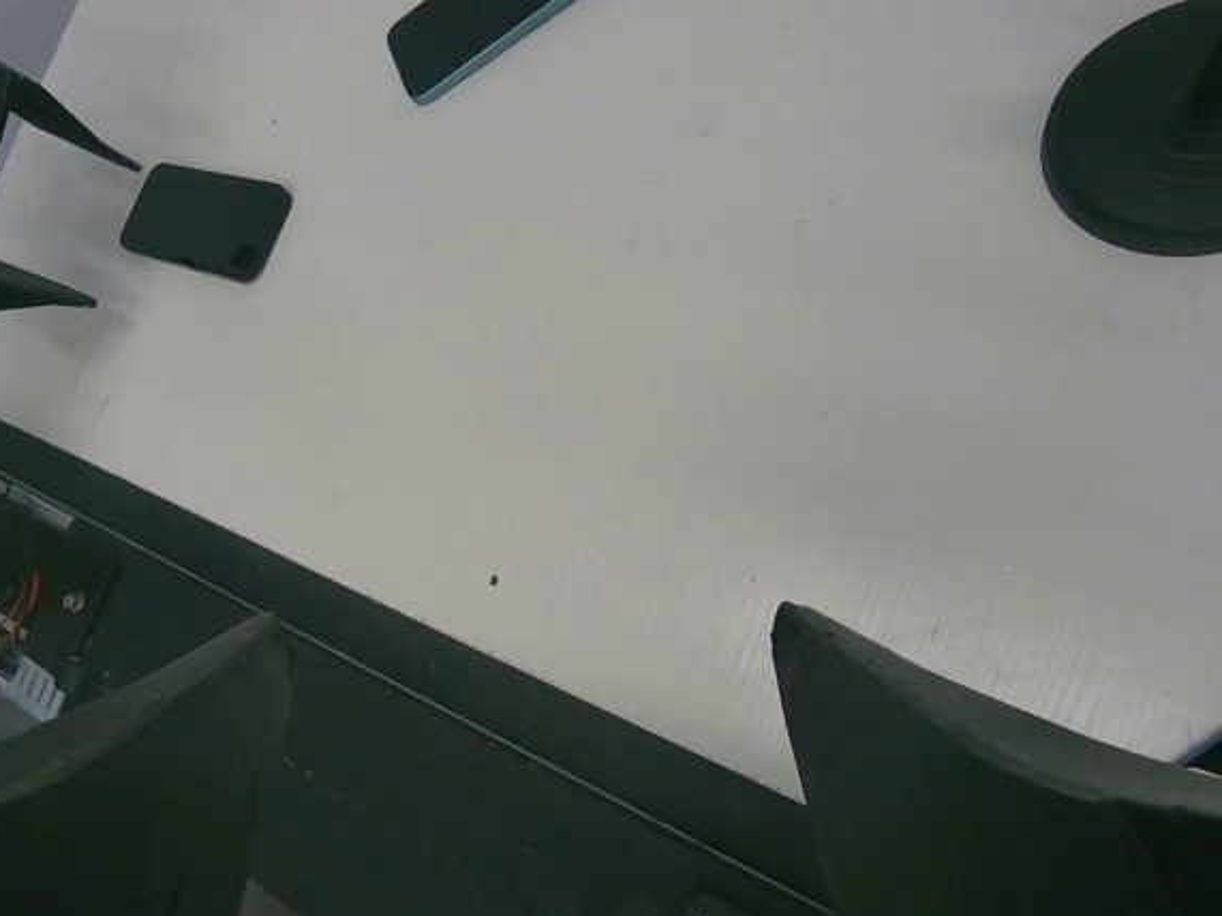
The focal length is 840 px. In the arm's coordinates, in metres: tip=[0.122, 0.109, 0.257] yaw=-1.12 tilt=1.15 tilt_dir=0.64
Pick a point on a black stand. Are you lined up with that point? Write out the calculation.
Black stand: at (1133, 127)
Where the gripper would land if lowered straight down: (756, 681)
Error right in the picture: about 0.172 m
Error up in the picture: about 0.224 m
Picture right, in the arm's axes = (cos(yaw), sin(yaw)) = (cos(-1.12), sin(-1.12)) = (0.436, -0.900)
Picture up, in the arm's axes = (-sin(yaw), cos(yaw)) = (0.900, 0.436)
Move = error right * picture right + error up * picture up = 0.172 * (0.436, -0.900) + 0.224 * (0.900, 0.436) = (0.277, -0.057) m
Goal = tip + move = (0.122, 0.109) + (0.277, -0.057) = (0.399, 0.052) m
Length of the move = sqrt(0.277^2 + (-0.057)^2) = 0.283 m
Lined up (within 0.02 m)? 0.283 >= 0.02, so no
